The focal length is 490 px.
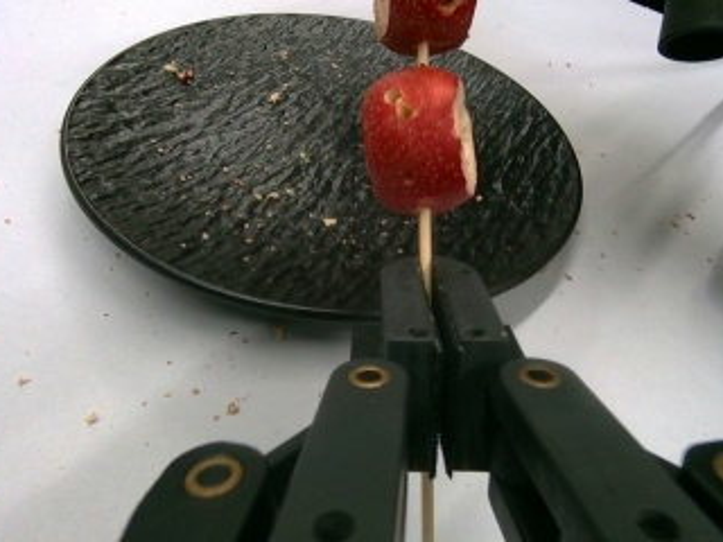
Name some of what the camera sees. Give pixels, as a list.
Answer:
- skewer [423, 242]

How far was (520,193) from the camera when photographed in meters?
0.203

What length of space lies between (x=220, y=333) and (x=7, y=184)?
0.110 m

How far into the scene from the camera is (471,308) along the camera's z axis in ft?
0.278

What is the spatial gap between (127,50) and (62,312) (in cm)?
13.1

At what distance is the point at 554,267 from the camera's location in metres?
0.198

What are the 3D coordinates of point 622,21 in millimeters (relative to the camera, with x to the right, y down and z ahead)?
(220, -210, 403)

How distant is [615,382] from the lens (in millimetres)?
163

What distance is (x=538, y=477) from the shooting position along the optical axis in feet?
0.191

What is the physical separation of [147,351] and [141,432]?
0.086ft

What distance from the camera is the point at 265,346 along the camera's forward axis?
0.515 ft

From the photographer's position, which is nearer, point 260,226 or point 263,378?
point 263,378

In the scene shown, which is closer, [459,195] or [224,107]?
[459,195]

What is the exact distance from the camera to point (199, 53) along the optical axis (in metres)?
0.240

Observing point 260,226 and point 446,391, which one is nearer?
point 446,391

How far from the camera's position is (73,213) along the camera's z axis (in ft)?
0.607

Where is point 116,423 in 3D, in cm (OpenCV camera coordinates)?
(-6.7, 4.2, 13.5)
